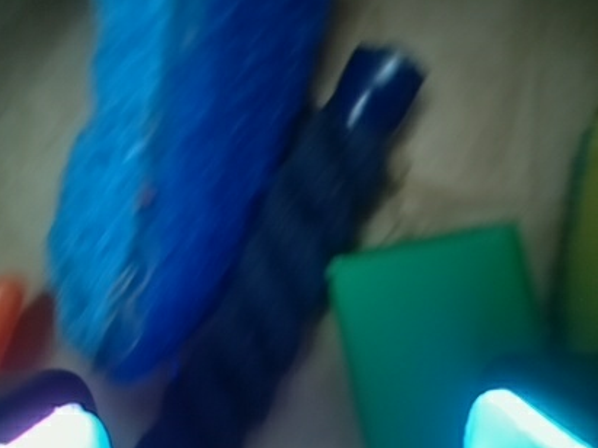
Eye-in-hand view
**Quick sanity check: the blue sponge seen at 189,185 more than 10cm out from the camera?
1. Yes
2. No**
2. No

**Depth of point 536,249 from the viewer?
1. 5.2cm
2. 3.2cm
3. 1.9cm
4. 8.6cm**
4. 8.6cm

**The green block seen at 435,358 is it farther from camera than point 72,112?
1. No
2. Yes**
1. No

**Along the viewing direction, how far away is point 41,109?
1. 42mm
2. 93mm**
2. 93mm

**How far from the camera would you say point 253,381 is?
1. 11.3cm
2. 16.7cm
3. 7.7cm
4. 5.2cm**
3. 7.7cm

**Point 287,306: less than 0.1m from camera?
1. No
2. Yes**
2. Yes

